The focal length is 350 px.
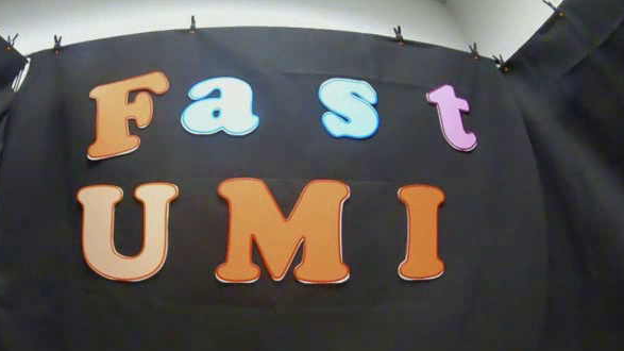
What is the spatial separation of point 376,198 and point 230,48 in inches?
29.70

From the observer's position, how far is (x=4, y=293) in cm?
60.1

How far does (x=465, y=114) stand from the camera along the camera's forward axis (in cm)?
122.4

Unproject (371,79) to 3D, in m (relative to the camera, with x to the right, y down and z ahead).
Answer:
(0.222, -0.385, 1.174)

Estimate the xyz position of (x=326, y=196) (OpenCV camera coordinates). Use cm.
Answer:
(4.1, 6.2, 93.4)

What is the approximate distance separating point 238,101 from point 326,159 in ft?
1.078

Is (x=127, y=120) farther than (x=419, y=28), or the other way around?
(x=419, y=28)

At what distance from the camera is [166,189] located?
860 millimetres

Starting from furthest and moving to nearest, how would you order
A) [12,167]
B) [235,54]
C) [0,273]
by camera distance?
[235,54] → [12,167] → [0,273]

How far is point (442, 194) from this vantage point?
1.044 meters

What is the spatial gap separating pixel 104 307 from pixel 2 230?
405mm

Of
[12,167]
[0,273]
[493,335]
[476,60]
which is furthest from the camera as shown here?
[476,60]

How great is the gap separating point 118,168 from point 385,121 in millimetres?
821

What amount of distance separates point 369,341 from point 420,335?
6.52 inches

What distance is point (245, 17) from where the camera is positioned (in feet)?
4.509

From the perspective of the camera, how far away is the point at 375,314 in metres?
0.851

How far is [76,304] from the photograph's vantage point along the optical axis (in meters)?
0.696

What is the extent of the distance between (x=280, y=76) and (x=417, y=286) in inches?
32.95

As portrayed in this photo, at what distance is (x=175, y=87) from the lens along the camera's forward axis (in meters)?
1.022

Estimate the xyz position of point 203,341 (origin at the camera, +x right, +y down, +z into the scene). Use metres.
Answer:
(-0.250, 0.465, 0.730)

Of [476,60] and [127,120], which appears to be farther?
[476,60]

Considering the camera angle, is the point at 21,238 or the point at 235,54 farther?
the point at 235,54

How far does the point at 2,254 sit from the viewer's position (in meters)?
0.644
